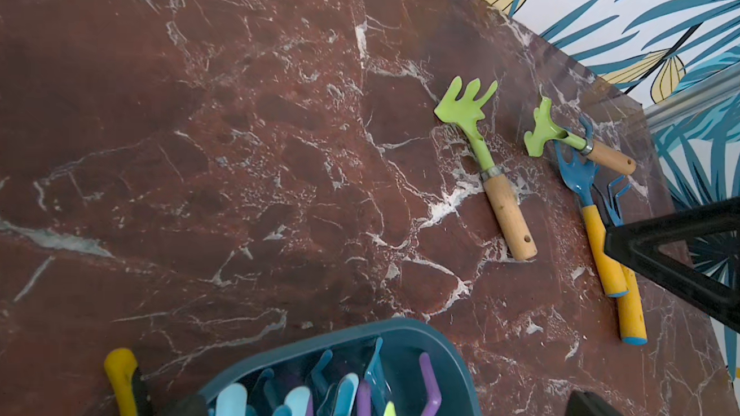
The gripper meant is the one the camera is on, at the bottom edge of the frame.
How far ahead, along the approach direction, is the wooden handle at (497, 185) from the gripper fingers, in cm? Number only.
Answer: 27.1
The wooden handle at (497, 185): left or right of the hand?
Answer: right
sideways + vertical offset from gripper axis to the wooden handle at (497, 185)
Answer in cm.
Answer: right 10.9, down 7.2
